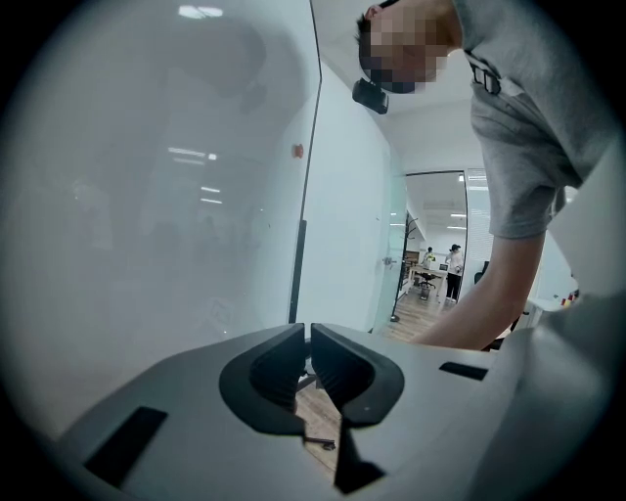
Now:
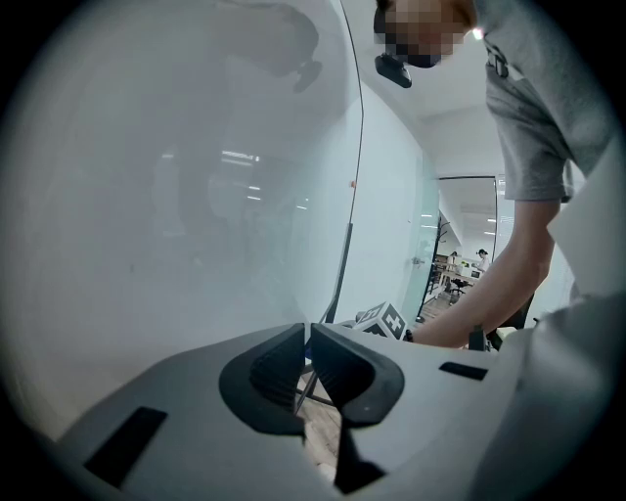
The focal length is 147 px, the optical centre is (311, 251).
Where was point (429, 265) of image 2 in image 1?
[400, 263]
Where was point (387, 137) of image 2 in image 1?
[353, 124]
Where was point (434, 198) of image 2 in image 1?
[402, 195]
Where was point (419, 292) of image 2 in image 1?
[392, 291]
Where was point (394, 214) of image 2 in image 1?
[362, 211]
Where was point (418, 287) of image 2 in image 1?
[391, 286]
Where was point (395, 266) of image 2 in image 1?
[366, 269]
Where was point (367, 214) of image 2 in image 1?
[330, 211]
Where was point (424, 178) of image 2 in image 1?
[391, 175]
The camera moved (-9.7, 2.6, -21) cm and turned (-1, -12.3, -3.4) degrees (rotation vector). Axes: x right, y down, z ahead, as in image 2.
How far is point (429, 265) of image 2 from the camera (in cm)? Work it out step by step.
In image 1: (400, 263)
Lens distortion: too large to triangulate
Depth ≈ 177.8 cm
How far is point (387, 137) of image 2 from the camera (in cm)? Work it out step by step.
In image 1: (353, 124)
Lens distortion: too large to triangulate
Depth ≈ 99.8 cm
